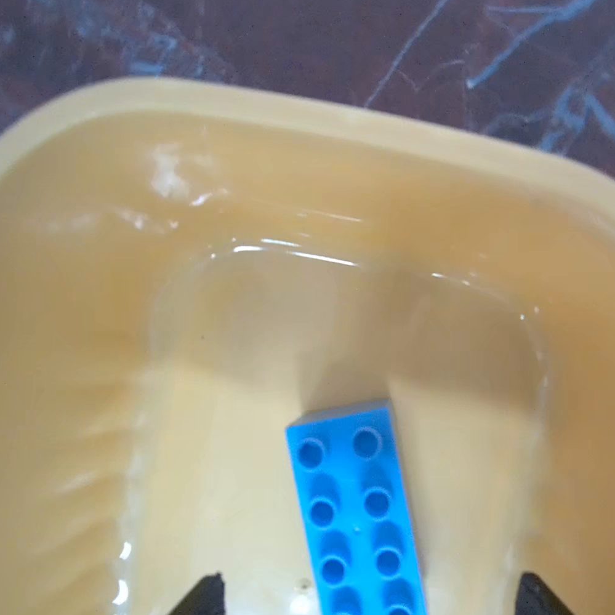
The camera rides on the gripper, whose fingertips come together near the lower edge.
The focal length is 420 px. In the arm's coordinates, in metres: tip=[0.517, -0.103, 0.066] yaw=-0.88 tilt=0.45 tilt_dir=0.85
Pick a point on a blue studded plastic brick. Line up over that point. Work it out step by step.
Blue studded plastic brick: pixel (348, 477)
Spot straight below the gripper: (372, 546)
Offset right in the picture ≈ -0.007 m
Offset up in the picture ≈ 0.019 m
Picture right, in the arm's axes = (cos(yaw), sin(yaw)) = (cos(-0.88), sin(-0.88)) = (0.637, -0.771)
Picture up, in the arm's axes = (-sin(yaw), cos(yaw)) = (0.771, 0.637)
Move = offset right · picture right + offset up · picture up = -0.007 · (0.637, -0.771) + 0.019 · (0.771, 0.637) = (0.010, 0.017) m
Target = tip + move = (0.517, -0.103) + (0.010, 0.017) = (0.527, -0.086) m
Distance to move = √(0.010² + 0.017²) = 0.01972 m
Lined up to begin with (within 0.02 m)? 0.01972 < 0.02, so yes
